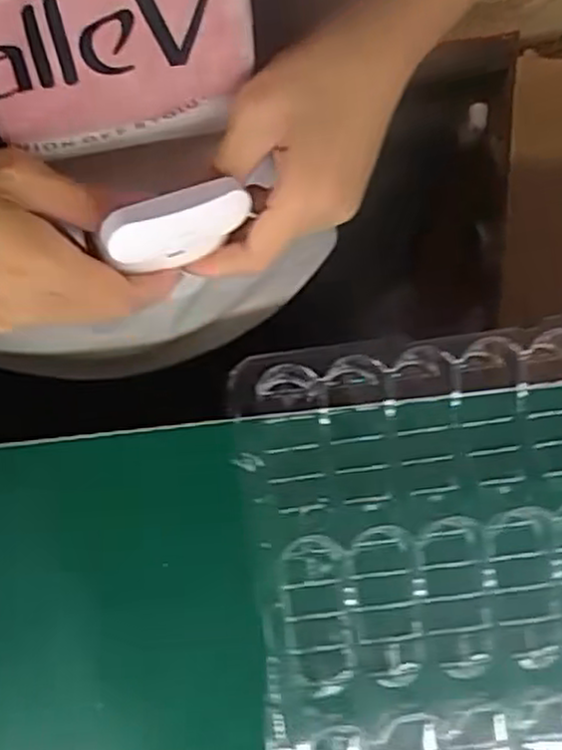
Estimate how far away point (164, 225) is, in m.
0.308
